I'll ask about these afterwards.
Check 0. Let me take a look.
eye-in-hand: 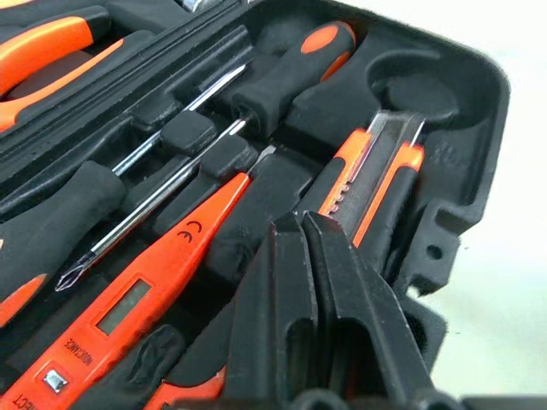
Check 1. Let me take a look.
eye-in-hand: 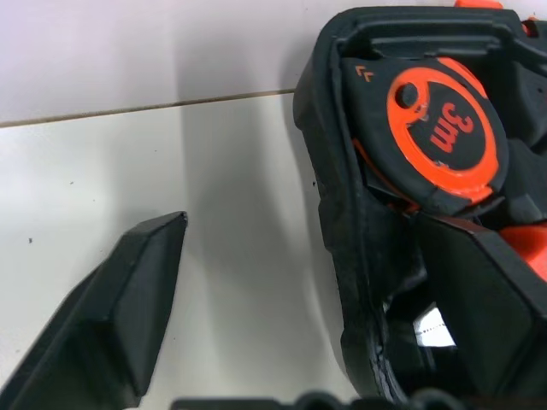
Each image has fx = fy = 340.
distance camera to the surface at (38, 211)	0.098 meters
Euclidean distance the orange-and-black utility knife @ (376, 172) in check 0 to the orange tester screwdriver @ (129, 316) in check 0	0.092 meters
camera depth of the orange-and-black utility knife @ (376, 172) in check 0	0.121 meters
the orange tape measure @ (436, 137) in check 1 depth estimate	0.105 meters
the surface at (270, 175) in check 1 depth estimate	0.117 meters
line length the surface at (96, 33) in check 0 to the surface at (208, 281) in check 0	0.158 meters
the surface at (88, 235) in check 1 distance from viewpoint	0.100 meters
